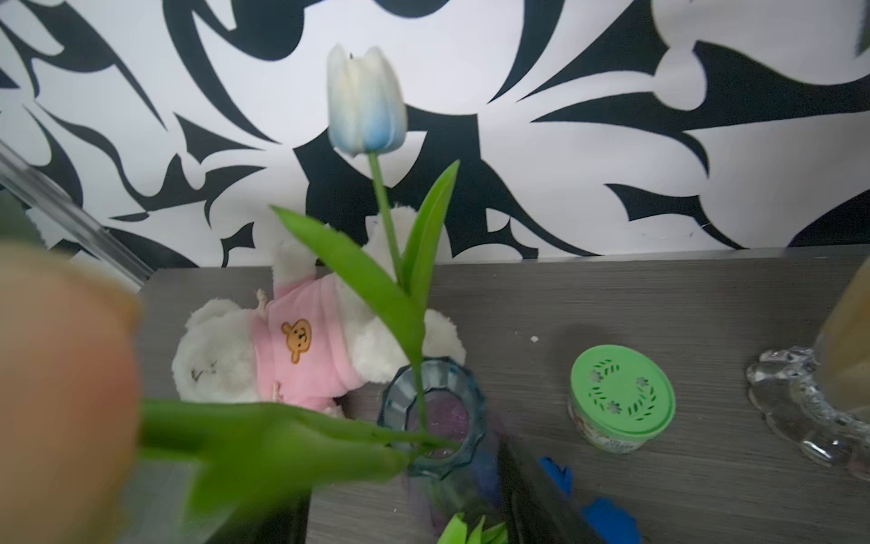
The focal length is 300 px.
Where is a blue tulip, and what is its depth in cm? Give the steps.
Location: (367, 104)
Edges: (328, 100), (402, 99)
Apparent size = sqrt((402 - 328)^2 + (100 - 99)^2) = 74 px
Real size: about 3.3 cm
Depth = focal length * real size / apparent size = 300 * 3.3 / 74 = 13.4 cm
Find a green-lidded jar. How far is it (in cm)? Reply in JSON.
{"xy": [621, 399], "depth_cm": 23.0}
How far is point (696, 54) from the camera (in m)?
0.248
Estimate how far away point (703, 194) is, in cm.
32.1
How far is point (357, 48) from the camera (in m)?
0.291
